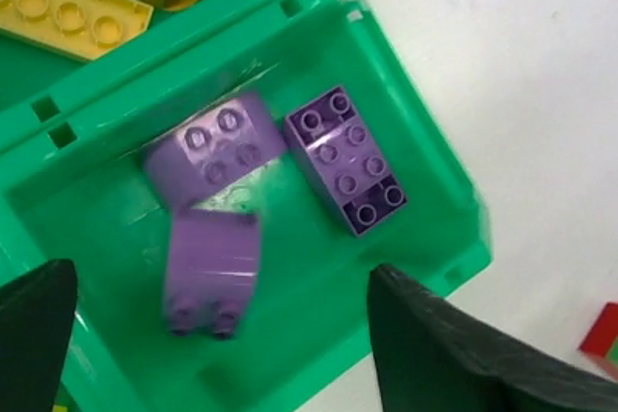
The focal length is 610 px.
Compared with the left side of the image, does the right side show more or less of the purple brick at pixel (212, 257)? Less
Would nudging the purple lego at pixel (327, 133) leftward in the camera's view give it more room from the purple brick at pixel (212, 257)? No
